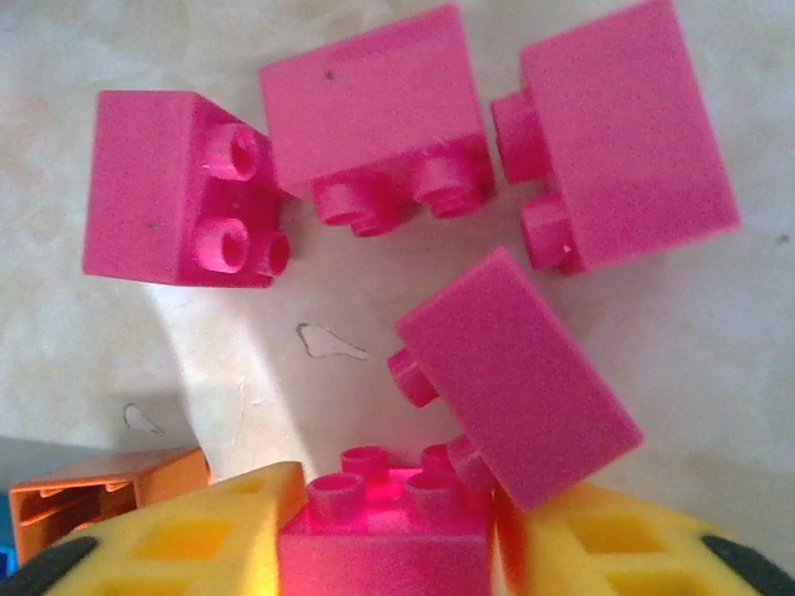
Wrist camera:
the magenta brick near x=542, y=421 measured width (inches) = 0.7
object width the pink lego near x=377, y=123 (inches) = 1.2
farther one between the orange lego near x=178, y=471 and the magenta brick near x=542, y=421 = orange lego
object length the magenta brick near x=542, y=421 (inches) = 1.2
